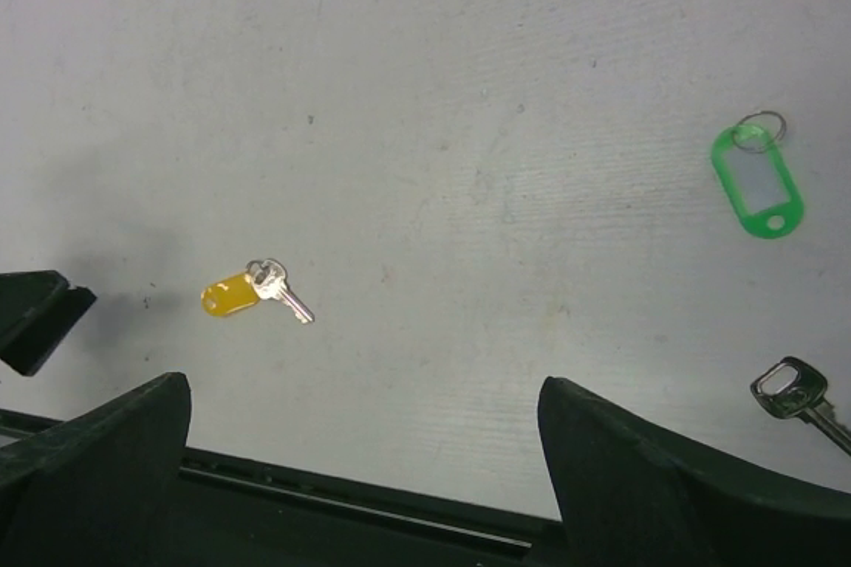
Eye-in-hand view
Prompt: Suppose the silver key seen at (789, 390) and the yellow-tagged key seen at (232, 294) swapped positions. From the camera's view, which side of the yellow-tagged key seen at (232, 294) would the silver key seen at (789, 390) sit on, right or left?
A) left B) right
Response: A)

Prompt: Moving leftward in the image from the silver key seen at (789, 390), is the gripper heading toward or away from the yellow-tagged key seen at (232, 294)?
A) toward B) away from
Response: A)

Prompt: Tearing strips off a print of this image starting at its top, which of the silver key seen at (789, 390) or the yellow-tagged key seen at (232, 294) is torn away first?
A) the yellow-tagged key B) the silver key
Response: A)

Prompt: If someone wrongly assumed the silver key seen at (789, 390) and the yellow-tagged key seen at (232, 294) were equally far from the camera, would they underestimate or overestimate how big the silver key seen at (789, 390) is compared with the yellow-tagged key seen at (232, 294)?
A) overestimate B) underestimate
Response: A)

